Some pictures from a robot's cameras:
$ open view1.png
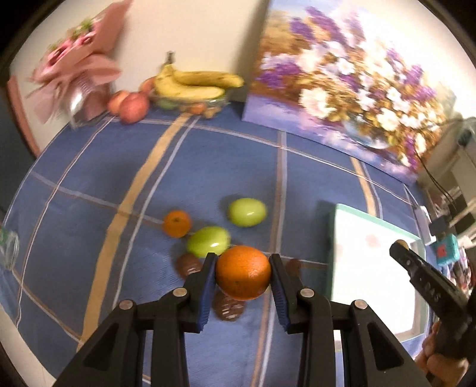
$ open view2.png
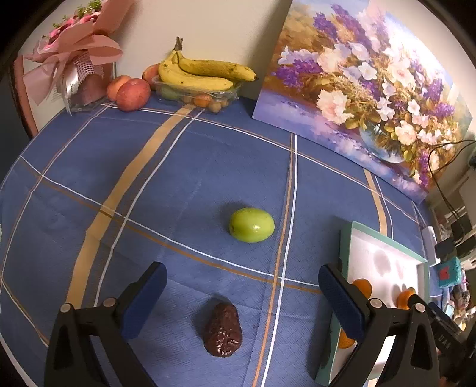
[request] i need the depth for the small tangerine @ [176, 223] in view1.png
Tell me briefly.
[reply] I'd estimate 0.213 m.
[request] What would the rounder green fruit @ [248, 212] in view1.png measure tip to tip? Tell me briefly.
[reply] About 0.055 m.
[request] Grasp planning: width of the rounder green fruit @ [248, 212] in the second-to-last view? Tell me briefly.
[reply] 0.038 m
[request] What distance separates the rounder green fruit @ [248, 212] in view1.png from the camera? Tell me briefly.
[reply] Roughly 0.231 m from the viewpoint.
